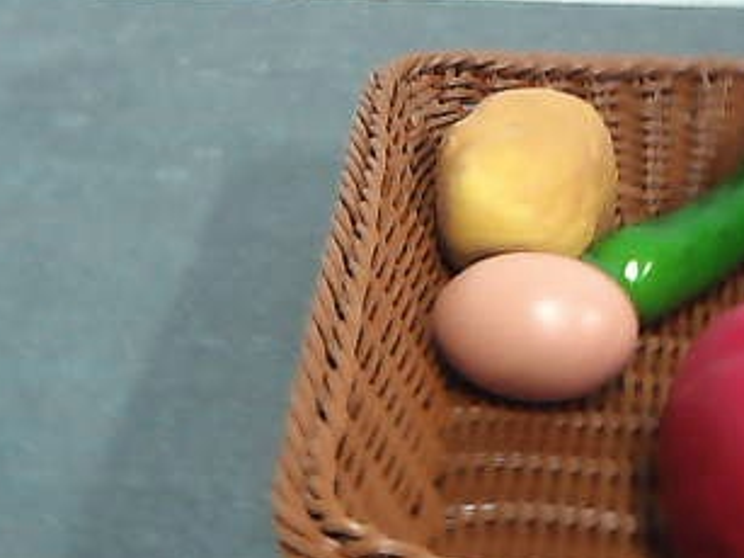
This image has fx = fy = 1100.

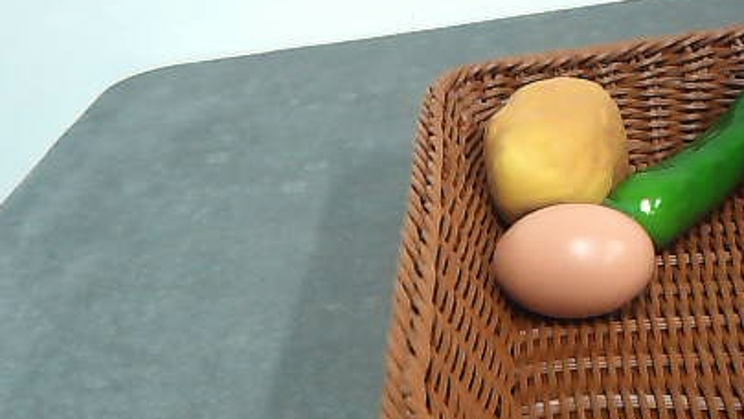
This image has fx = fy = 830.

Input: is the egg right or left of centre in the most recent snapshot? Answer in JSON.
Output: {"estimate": "right"}
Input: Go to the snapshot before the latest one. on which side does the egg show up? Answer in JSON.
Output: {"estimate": "right"}
